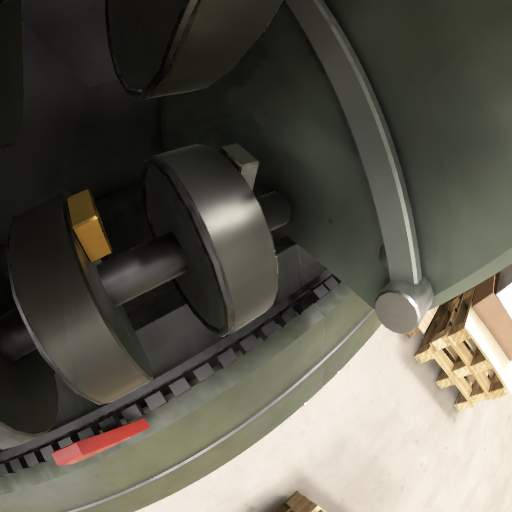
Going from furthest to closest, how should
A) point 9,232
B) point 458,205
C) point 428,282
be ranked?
point 428,282 → point 458,205 → point 9,232

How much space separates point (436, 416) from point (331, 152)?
1.725 meters

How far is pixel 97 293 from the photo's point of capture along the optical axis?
98 millimetres

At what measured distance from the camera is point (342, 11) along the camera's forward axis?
0.319ft

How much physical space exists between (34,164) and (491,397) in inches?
82.86

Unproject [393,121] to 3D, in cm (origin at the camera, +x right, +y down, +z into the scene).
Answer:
(8.3, -8.1, 11.8)

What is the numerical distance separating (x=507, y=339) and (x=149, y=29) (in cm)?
174.3

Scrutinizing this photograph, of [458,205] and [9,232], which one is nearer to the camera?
[9,232]

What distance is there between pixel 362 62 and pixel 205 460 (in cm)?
48.8

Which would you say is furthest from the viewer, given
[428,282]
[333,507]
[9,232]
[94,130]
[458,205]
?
[333,507]

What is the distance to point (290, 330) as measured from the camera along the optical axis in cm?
32.3

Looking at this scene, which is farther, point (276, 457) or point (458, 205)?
point (276, 457)

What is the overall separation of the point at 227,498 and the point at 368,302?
1.129m

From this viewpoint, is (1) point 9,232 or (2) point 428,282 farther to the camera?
(2) point 428,282

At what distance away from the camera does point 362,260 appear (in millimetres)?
186

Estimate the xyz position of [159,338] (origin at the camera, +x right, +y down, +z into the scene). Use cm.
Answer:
(-10.2, 8.7, 24.0)

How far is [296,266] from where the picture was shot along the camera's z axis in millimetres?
341

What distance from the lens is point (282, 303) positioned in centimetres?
29.6

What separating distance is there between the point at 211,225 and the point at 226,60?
79mm

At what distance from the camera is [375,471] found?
0.820m

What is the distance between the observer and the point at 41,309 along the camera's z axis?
7.4 centimetres

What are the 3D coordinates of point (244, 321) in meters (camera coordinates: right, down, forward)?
(-0.007, 0.041, 0.151)

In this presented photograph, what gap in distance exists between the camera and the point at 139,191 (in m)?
0.450
